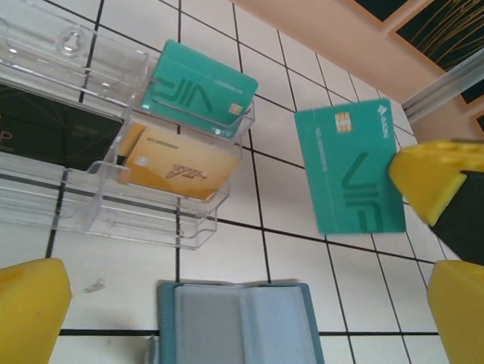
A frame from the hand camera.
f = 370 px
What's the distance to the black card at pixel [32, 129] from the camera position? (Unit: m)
0.235 meters
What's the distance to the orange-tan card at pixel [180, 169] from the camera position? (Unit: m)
0.291 meters
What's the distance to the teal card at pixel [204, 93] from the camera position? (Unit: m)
0.294 meters
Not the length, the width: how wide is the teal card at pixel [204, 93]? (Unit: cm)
5.5 centimeters
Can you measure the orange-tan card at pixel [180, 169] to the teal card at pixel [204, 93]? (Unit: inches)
2.5 inches
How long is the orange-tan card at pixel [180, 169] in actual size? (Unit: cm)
8.6 centimeters
